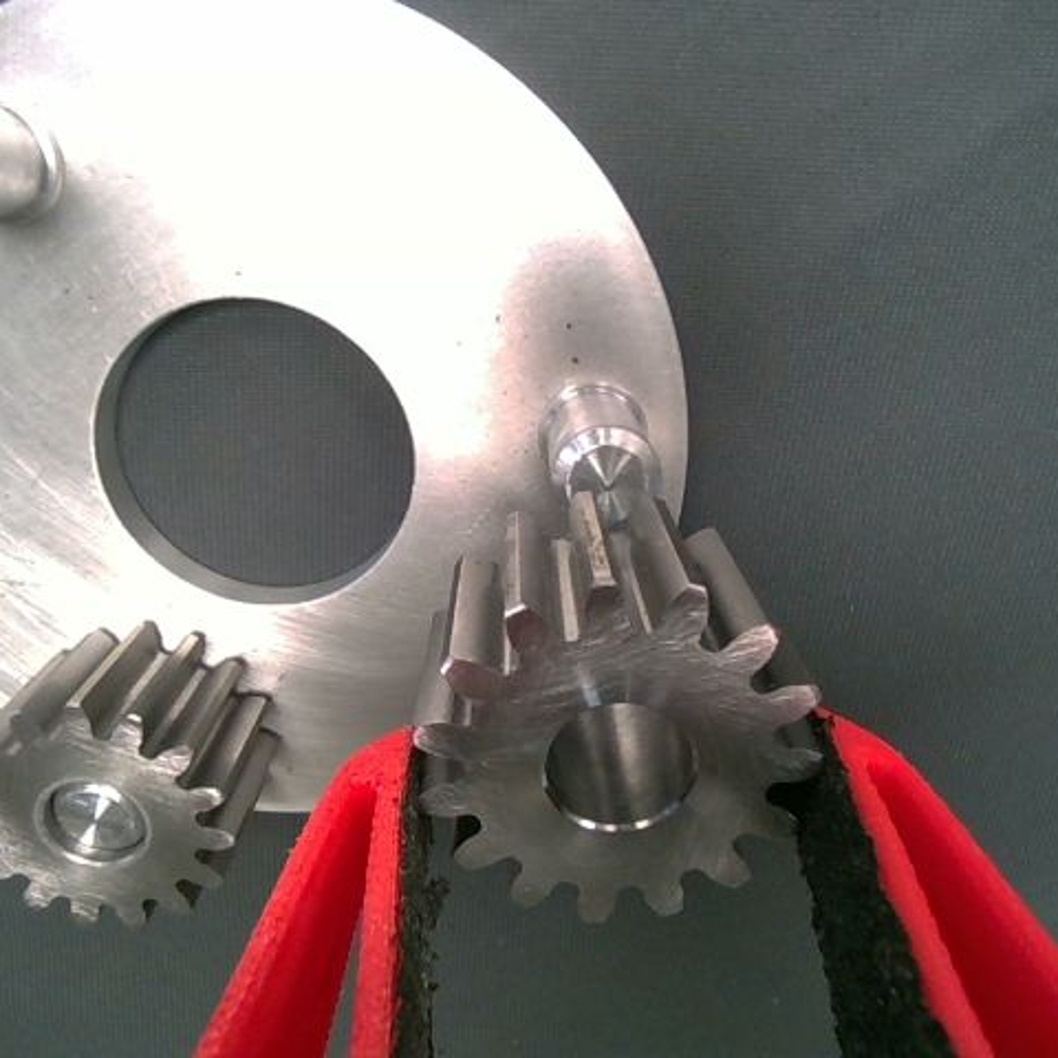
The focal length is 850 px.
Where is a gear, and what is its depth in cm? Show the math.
Position in the image: (115, 781)
Endpoints: (56, 898), (165, 652)
Span in the image = sqrt((165 - 56)**2 + (898 - 652)**2) = 269 px
Physical span ~ 4.1 cm
Depth = focal length * physical span / span in the image = 850 * 4.1 / 269 = 13.0 cm
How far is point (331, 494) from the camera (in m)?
0.144
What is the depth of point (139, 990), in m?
0.185
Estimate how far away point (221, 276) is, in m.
0.125
